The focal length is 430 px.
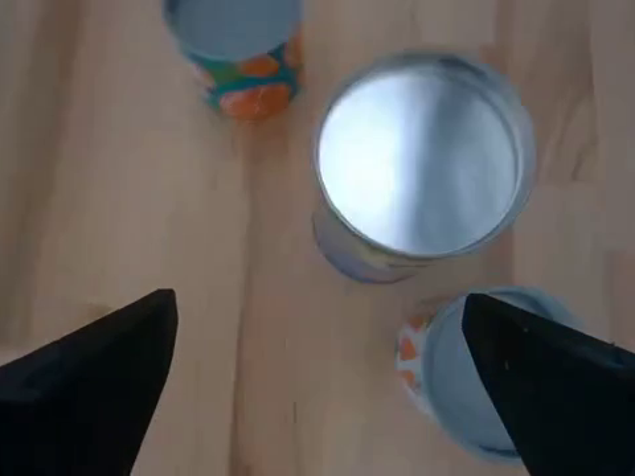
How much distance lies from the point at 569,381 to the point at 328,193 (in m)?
0.079

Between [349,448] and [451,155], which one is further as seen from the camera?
[349,448]

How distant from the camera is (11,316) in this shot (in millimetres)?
220

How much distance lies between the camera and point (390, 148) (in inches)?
5.23

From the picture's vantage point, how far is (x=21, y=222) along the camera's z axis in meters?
0.229

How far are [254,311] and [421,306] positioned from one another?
0.086 m

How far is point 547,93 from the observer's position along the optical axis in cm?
24.6

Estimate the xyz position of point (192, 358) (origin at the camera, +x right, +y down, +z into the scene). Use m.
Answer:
(-0.065, 0.063, 0.217)

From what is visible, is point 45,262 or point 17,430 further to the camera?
point 45,262

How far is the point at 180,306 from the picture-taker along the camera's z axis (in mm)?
222

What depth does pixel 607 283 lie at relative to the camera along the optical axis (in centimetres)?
22.7

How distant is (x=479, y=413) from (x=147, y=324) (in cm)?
13.1

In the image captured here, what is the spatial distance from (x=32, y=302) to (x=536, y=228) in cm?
27.3

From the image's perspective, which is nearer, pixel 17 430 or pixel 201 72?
pixel 17 430

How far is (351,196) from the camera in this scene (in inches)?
5.19

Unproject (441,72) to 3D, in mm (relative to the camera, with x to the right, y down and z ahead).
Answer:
(38, -51, 135)

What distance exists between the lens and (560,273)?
0.228 meters

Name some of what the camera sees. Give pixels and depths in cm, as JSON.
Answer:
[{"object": "tall can", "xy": [421, 167], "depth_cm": 13.2}]
